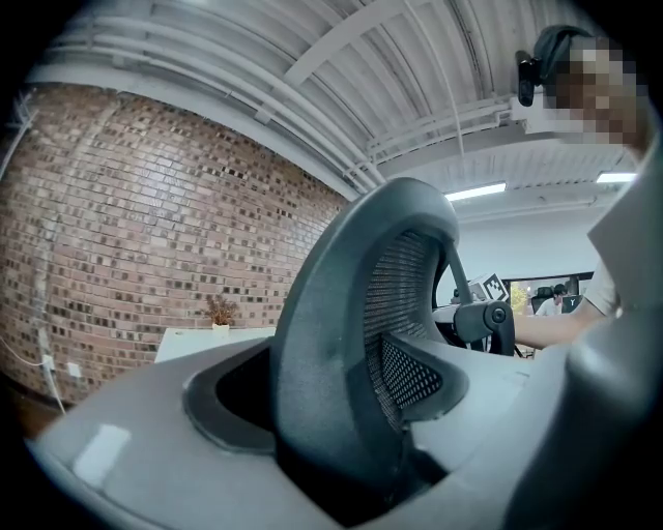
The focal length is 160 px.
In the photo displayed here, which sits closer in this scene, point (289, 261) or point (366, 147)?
point (289, 261)

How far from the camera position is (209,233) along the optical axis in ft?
3.015

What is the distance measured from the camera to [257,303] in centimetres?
114.7

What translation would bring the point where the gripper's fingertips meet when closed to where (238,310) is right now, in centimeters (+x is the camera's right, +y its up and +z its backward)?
(-68.9, -29.8, -92.6)

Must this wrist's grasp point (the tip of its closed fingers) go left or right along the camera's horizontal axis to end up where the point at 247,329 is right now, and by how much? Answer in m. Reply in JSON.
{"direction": "left", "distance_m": 0.644}

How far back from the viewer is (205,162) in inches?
34.03

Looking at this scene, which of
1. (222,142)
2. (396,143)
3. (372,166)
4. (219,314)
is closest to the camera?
(219,314)

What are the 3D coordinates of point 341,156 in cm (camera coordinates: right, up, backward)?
(11.5, 115.4, -150.7)

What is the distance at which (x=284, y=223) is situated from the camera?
137.8cm

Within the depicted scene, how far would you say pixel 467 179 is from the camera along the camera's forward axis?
1950mm

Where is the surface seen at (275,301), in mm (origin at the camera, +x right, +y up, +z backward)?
(-472, -332, -1262)

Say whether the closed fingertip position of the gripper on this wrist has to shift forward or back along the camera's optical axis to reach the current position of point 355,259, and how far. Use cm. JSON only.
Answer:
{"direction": "back", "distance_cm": 4.0}

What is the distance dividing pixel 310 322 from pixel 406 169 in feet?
7.875

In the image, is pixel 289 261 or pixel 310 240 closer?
pixel 289 261

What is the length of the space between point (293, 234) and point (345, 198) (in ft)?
3.534

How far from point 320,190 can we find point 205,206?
123.3 cm

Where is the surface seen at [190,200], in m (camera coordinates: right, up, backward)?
(-0.959, 0.428, -0.810)

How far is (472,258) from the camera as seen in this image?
2.429 metres

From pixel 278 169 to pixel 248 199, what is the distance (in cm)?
47.1

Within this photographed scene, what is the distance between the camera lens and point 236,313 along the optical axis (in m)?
1.021

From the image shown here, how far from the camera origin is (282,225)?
136.2 centimetres

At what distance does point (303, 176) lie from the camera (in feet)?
5.139

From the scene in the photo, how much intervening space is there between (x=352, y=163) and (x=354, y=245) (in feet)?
6.337

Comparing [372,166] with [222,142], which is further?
[372,166]

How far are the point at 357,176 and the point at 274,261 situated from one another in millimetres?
1586

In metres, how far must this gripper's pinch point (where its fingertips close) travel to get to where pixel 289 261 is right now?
1.341

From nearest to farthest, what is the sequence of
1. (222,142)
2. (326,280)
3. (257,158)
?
(326,280), (222,142), (257,158)
